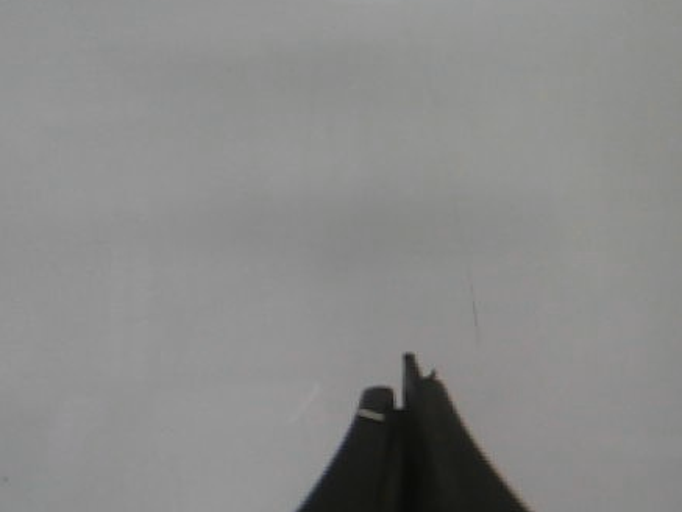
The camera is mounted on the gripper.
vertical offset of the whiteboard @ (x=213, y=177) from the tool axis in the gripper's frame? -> 38mm down
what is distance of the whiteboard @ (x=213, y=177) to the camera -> 384mm
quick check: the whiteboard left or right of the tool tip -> left
